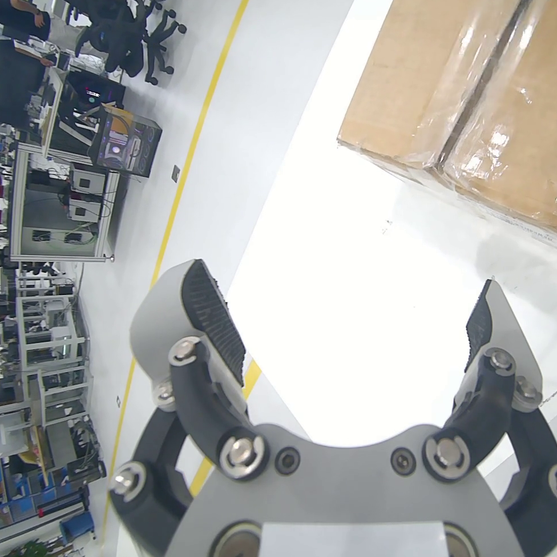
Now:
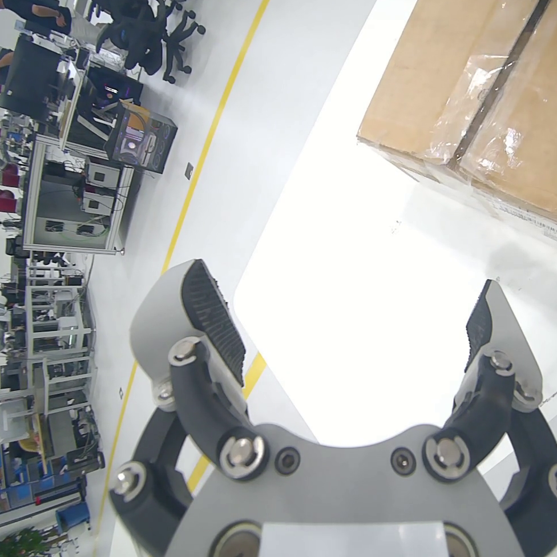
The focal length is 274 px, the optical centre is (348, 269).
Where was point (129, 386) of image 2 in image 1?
[126, 393]
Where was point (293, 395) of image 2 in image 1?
[288, 402]
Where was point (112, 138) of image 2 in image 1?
[96, 144]
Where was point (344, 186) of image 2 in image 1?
[330, 188]
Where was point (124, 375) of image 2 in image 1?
[120, 383]
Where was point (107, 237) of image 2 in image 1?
[95, 244]
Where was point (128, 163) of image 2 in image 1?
[113, 168]
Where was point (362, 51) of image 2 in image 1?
[343, 48]
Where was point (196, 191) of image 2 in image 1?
[183, 194]
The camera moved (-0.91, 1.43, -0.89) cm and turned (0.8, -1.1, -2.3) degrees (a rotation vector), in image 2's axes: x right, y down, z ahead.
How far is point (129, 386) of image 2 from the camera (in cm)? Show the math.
Same point in image 1: (126, 393)
Lens distortion: too large to triangulate
Depth ≈ 282.2 cm
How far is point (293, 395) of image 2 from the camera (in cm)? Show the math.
Same point in image 1: (288, 402)
Lens distortion: small
Without the rotation = (288, 402) rotated by (-0.8, 1.1, 2.3) degrees = (288, 404)
Parallax in y = 404 − 395 = 9 px, too small to triangulate
Depth ≈ 55.9 cm
